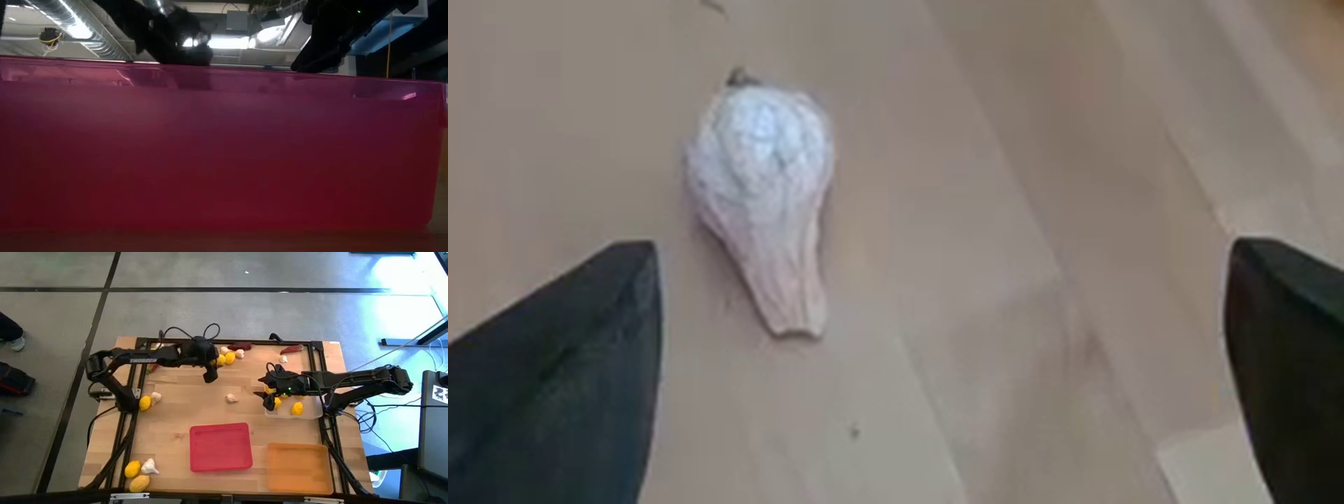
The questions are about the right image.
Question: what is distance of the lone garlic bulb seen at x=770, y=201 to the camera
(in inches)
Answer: Depth: 10.9 inches.

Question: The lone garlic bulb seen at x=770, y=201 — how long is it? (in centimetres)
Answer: About 5.6 centimetres.

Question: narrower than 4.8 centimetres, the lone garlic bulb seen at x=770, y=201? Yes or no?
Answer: yes

